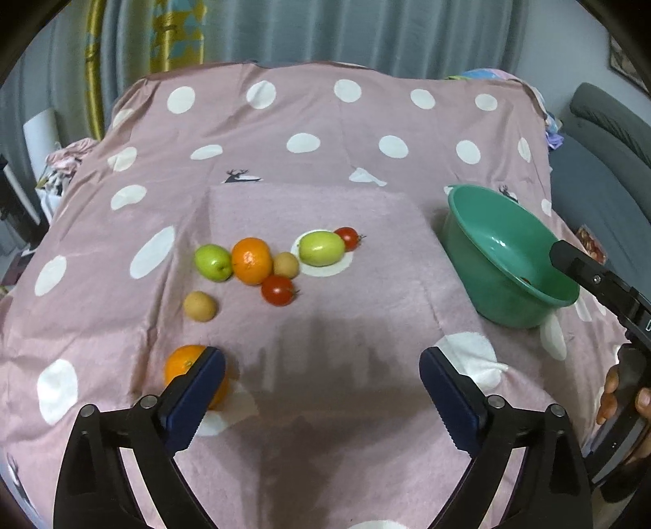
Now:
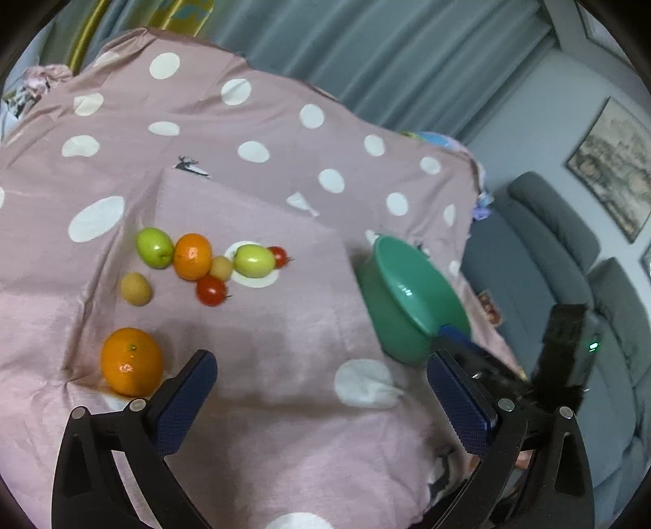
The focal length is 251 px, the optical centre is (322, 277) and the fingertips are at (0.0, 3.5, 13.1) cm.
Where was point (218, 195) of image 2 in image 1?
[270, 194]
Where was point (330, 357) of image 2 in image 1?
[421, 337]
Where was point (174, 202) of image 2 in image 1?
[227, 214]
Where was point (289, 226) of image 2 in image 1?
[355, 204]
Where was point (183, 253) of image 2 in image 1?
[239, 260]
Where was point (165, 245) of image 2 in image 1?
[222, 258]
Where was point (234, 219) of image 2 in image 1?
[293, 213]
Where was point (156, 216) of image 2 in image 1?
[212, 232]
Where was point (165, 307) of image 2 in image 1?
[233, 317]
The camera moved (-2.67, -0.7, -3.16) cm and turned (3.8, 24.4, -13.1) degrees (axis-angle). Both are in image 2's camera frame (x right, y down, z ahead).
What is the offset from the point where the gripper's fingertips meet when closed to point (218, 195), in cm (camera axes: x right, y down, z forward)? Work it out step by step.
In image 1: (270, 194)
Lens distortion: too large to triangulate
Depth by eye ≈ 29.2 cm
Right of the camera ≈ -13.5 cm
Down from the camera ≈ -10.7 cm
From the fingertips = (right, down, depth) - fingertips = (-13.5, -10.7, 29.2) - (0.0, 3.5, 13.1) = (-13.5, -14.2, 16.1) cm
If I closed now, would that point be between the fingertips? no
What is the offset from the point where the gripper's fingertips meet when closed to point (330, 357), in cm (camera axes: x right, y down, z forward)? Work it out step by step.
In image 1: (421, 337)
Lens distortion: too large to triangulate
Depth by eye ≈ 24.7 cm
Right of the camera ≈ 0.8 cm
Down from the camera ≈ 8.2 cm
From the fingertips = (right, down, depth) - fingertips = (0.8, 8.2, 24.7) - (0.0, 3.5, 13.1) = (0.8, 4.7, 11.6) cm
If I closed now, would that point be between the fingertips? no
